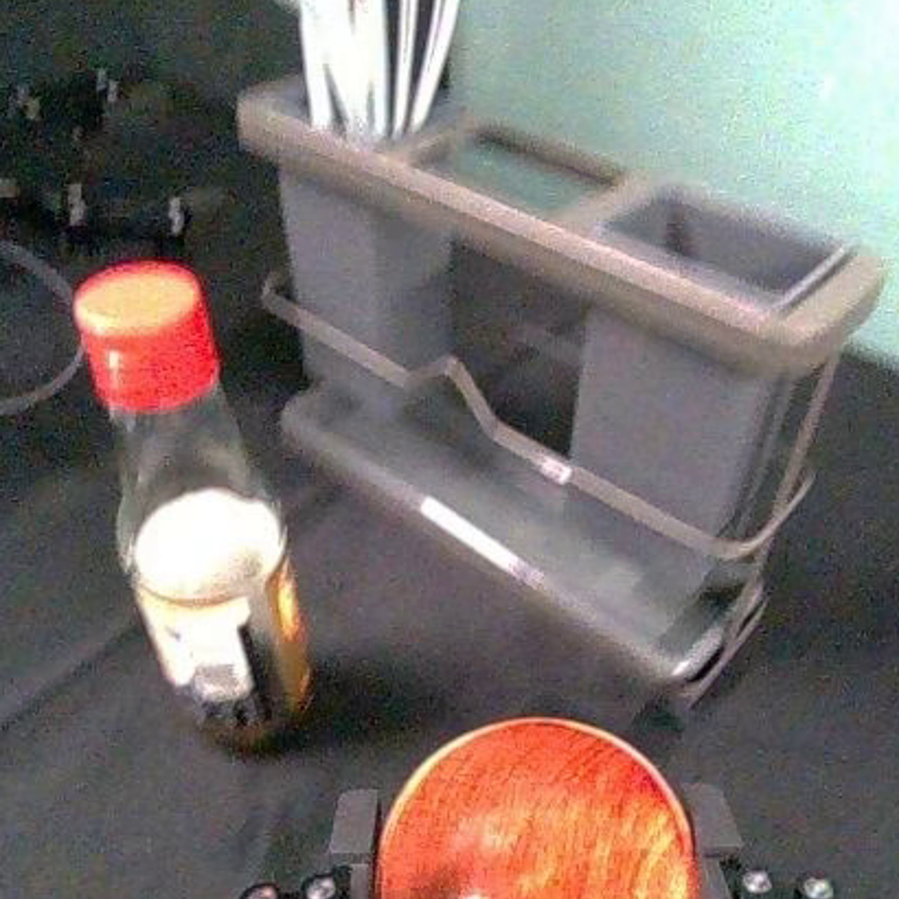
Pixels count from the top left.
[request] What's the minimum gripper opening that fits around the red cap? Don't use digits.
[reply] three centimetres
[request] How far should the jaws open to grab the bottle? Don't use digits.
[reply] four centimetres
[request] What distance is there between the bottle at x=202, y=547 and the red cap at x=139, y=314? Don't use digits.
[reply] seven centimetres
